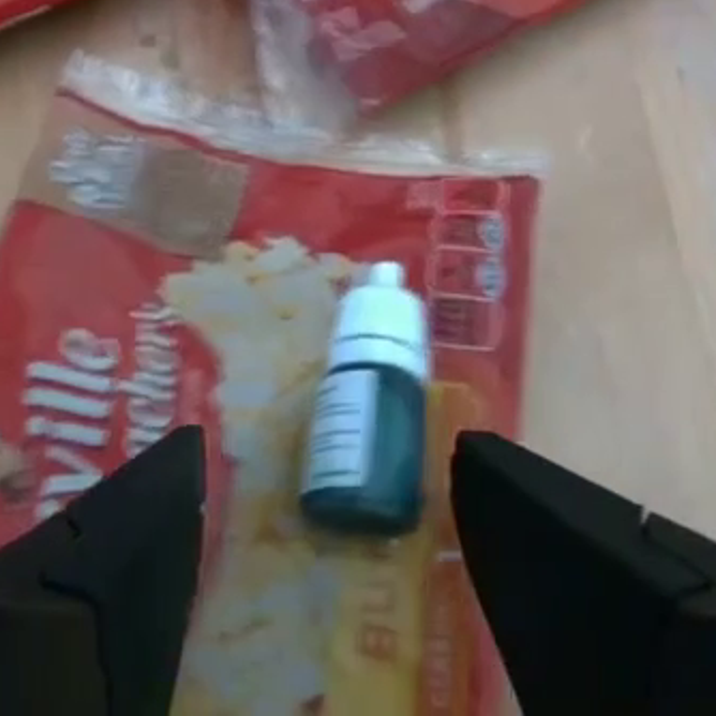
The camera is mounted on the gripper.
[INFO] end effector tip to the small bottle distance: 0.4 in.
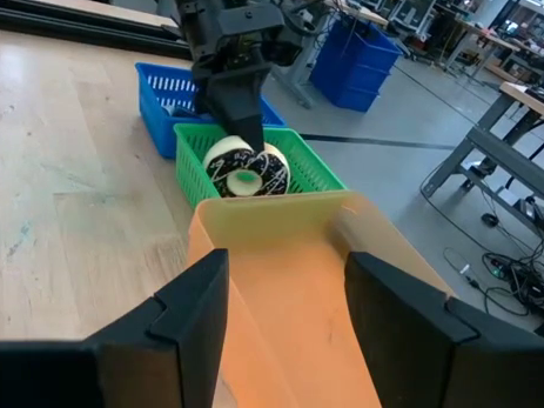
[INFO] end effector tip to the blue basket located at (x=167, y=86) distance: 15.5 in.
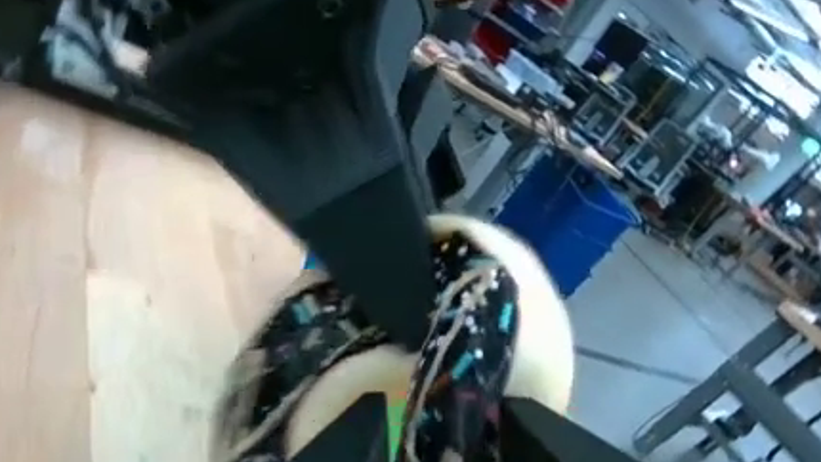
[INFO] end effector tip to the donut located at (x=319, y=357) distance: 1.4 in.
